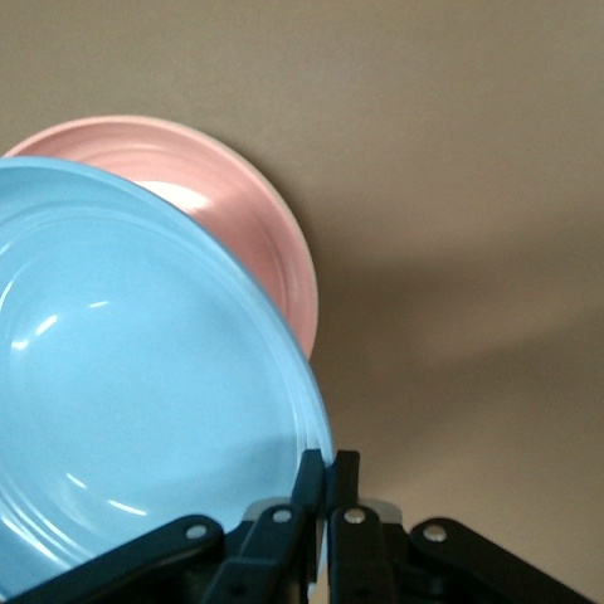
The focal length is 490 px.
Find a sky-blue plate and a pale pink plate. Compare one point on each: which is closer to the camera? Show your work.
Sky-blue plate: at (112, 378), depth ≈ 19.2 cm
Pale pink plate: at (256, 213), depth ≈ 25.9 cm
Comparison: 19.2 < 25.9
Closer to the camera: sky-blue plate
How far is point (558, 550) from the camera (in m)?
0.325
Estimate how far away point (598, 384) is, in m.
0.300
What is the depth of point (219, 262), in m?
0.159
